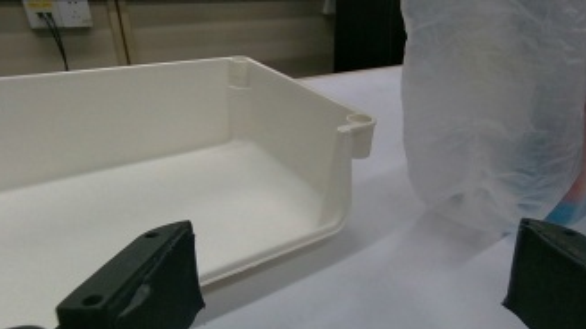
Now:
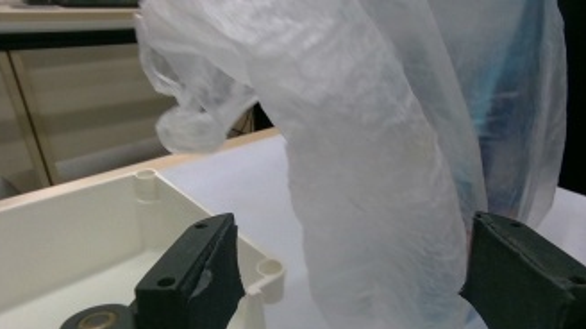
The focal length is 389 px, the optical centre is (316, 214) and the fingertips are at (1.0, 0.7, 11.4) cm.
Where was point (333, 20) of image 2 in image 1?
out of view
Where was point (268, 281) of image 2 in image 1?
[358, 126]
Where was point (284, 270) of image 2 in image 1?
[374, 122]
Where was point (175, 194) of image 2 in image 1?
[270, 78]
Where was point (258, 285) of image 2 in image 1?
[348, 126]
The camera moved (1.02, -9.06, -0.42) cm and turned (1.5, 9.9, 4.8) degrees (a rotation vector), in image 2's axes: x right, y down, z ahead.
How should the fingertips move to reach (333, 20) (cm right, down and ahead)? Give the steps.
Match in image 1: out of view, so can't triangulate
Depth by eye: about 13.3 cm
Right of the camera = (x - centre x) * depth / focal length = (333 - 316) * 13.3 / 389 = 0.6 cm
Down from the camera = (y - centre y) * depth / focal length = (20 - 214) * 13.3 / 389 = -6.6 cm
Offset = (right, down, depth) - fingertips = (0.6, -6.6, 13.3) - (1.0, 0.7, 11.4) = (-0.4, -7.3, 1.9) cm
Between the fingers? no
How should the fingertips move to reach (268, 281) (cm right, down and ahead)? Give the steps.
Match in image 1: (358, 126)
Lens distortion: small
With the camera's turn undone = (358, 126) rotated by (-1.5, -9.9, -4.8) degrees = (284, 136)
Shift in y = 136 - 281 = -145 px
Pixels from centre = 136 - 214 = -78 px
Depth = (focal length * move down - pixels from centre * move ahead) / shift = (389 * (-9.06) - (-78) * (-0.42)) / (-145) = (-3524.34 - 32.76) / (-145) = -3557.1 / (-145) = 24.5 cm
Right of the camera = (x - centre x) * depth / focal length = (268 - 316) * 24.5 / 389 = -3.0 cm
Down from the camera = (y - centre y) * depth / focal length = (281 - 214) * 24.5 / 389 = 4.2 cm
Offset = (right, down, depth) - fingertips = (-3.0, 4.2, 24.5) - (1.0, 0.7, 11.4) = (-4.0, 3.5, 13.1) cm
Between the fingers? no
